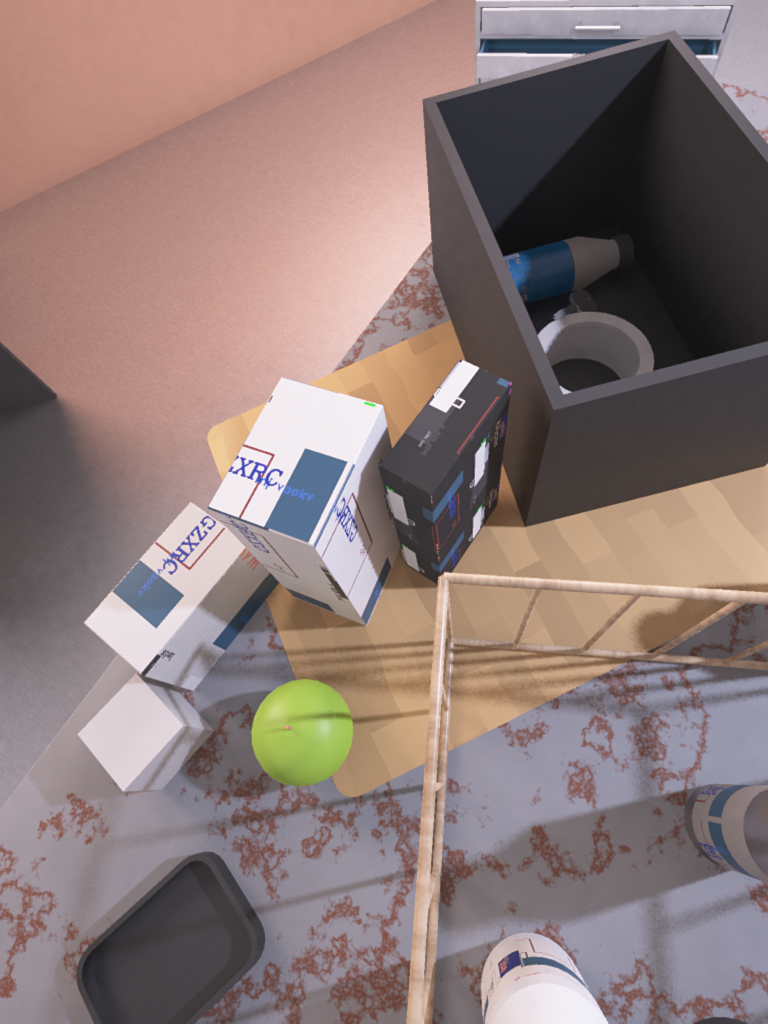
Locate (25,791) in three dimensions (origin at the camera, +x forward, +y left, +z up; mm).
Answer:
(441, 272, -212)

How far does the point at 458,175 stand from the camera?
0.41m

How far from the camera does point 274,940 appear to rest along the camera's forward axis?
38.2 cm

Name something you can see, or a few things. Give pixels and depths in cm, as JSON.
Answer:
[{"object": "key", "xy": [578, 304], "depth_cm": 50.3}, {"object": "box", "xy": [448, 469], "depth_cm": 31.6}]

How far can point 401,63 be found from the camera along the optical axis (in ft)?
7.66

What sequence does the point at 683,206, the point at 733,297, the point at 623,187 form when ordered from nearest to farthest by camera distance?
the point at 733,297 → the point at 683,206 → the point at 623,187

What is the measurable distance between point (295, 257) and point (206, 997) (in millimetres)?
1982

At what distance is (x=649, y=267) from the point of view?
0.55 m

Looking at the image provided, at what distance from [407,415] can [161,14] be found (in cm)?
239.9

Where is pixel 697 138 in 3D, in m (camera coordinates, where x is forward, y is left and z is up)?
(0.439, -0.237, 0.282)

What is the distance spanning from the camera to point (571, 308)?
498 mm

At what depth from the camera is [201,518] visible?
424mm

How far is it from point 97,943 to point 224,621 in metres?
0.22

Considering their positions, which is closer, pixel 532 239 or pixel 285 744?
pixel 285 744

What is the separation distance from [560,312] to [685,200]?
0.13m

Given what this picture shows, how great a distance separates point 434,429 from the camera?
327mm

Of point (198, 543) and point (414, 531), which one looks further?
point (198, 543)

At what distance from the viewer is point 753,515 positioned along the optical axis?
1.497 feet
